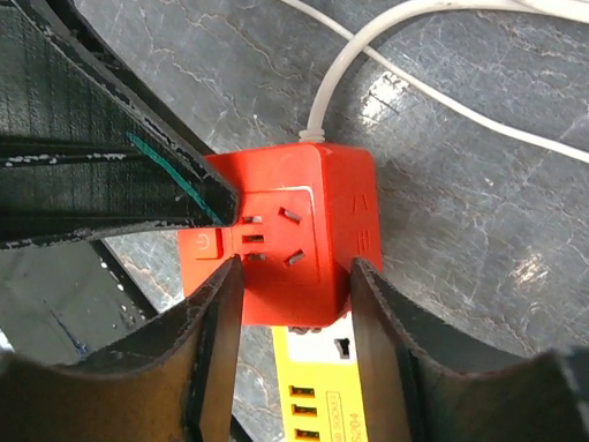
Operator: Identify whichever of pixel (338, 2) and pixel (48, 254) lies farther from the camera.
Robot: pixel (48, 254)
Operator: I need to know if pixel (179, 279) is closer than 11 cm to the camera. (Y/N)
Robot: N
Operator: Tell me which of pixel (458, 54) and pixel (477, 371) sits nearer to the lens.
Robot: pixel (477, 371)
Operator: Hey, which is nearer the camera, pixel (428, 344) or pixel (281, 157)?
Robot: pixel (428, 344)
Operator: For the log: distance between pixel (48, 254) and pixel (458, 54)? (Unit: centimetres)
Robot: approx. 28.9 cm
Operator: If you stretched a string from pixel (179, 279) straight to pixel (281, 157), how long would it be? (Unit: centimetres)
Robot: approx. 16.1 cm
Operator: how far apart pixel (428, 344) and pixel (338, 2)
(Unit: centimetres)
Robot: approx. 19.0 cm
